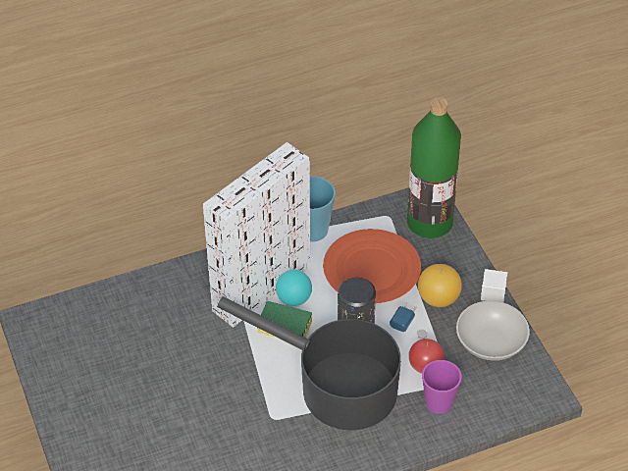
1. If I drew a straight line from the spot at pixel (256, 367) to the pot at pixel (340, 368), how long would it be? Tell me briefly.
Estimated: 15 cm.
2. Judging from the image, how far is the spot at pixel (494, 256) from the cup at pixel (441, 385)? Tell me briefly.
147 cm
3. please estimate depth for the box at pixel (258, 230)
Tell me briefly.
Roughly 266 cm from the viewpoint.
